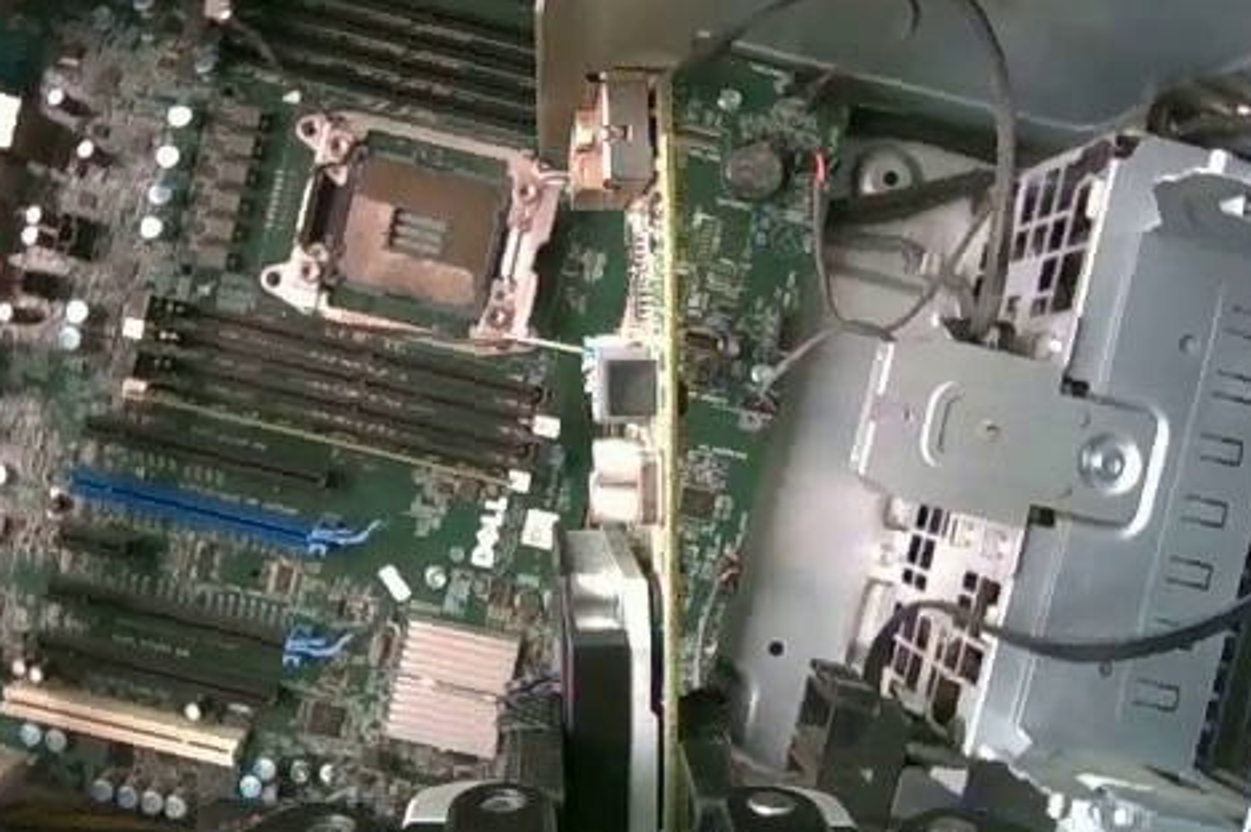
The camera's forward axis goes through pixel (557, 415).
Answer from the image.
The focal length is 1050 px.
What are the coordinates, in mm, of the silver bracket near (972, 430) in a camera-centered frame with axes x right, y down, z forward? -> (123, 4, 311)
